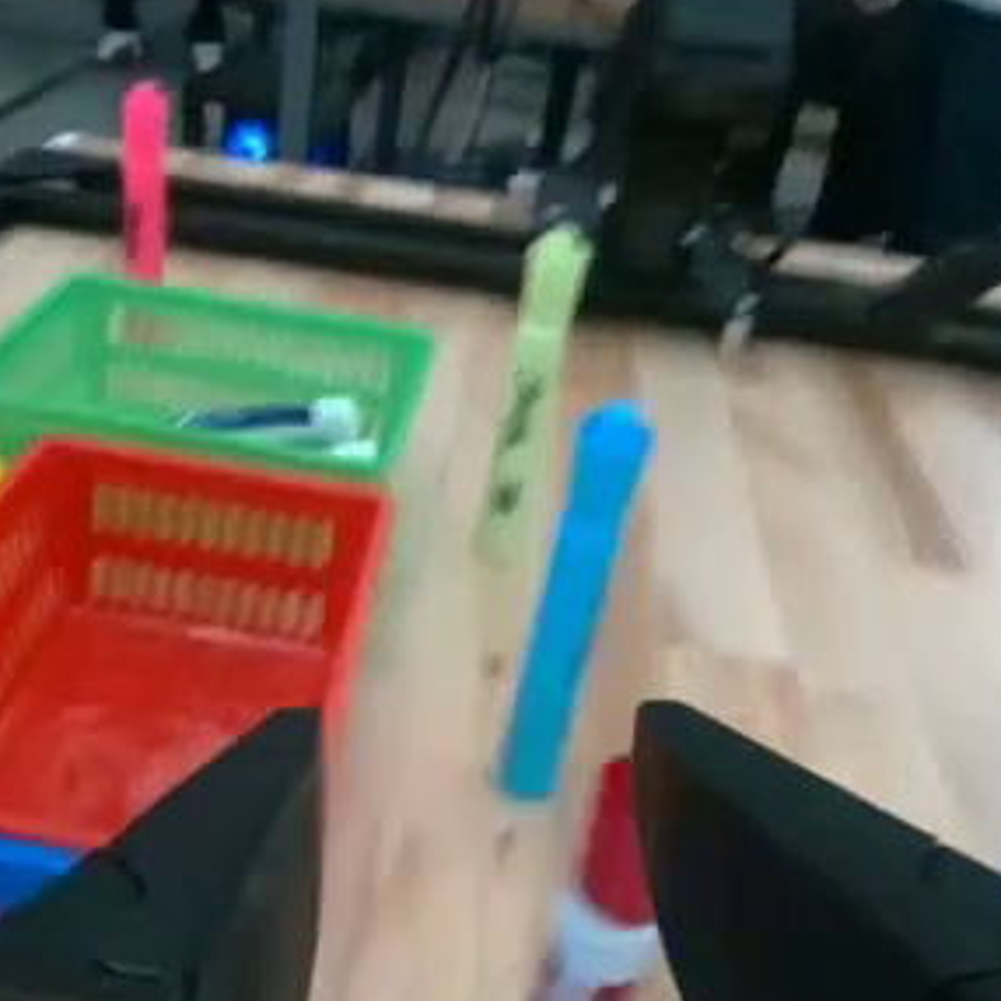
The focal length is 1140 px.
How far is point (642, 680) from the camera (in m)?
0.377
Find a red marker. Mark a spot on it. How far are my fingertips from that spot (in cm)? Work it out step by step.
Where the fingertips would meet: at (490, 762), depth ≈ 11.0 cm
Red marker: at (607, 936), depth ≈ 17.7 cm
Forward = object depth - fingertip depth = 17.7 - 11.0 = 6.7 cm
Right of the fingertips ≈ 2.5 cm
Down from the fingertips ≈ 3.9 cm
Total distance = √(forward² + right² + down²) = √(6.7² + 2.5² + 3.9²) = 8.1 cm
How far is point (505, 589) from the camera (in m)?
0.411
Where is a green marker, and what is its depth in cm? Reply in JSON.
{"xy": [561, 253], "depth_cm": 36.0}
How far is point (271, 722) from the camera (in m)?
0.102
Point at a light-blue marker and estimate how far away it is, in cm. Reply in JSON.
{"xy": [614, 432], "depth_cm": 26.4}
